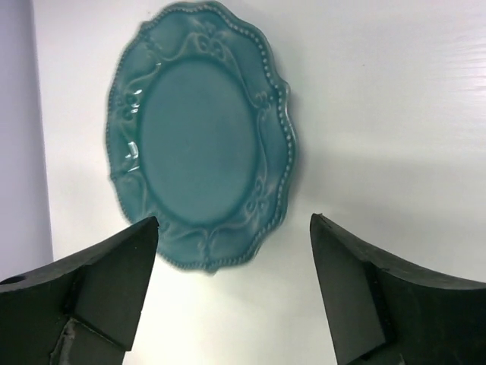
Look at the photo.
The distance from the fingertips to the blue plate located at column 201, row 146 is 10.0 cm.
